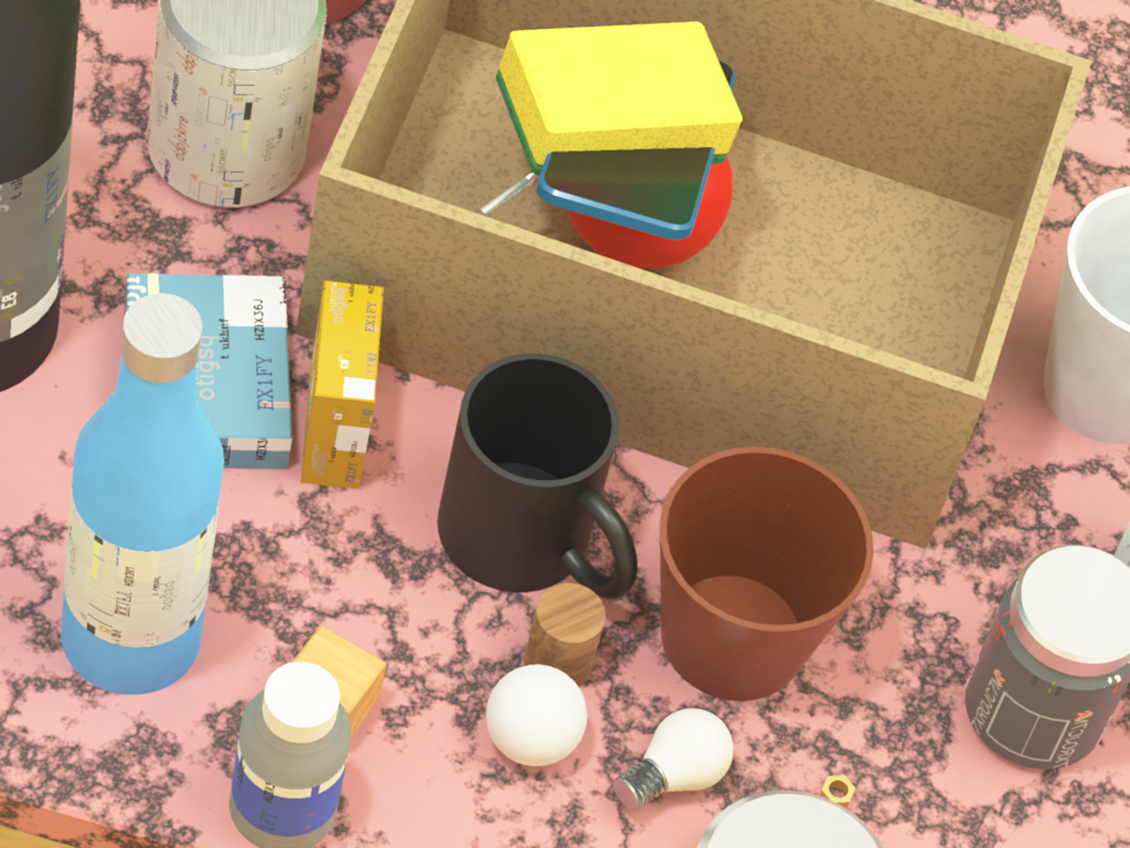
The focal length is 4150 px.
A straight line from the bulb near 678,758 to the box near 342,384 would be 0.22 m long.
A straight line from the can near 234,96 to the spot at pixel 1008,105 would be 0.36 m long.
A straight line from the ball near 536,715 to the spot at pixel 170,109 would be 0.34 m long.
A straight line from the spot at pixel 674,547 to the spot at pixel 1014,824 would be 0.19 m long.
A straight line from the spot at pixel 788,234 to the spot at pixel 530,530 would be 0.25 m long.
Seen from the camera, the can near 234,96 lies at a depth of 1.84 m.
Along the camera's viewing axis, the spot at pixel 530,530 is 1.77 m out.
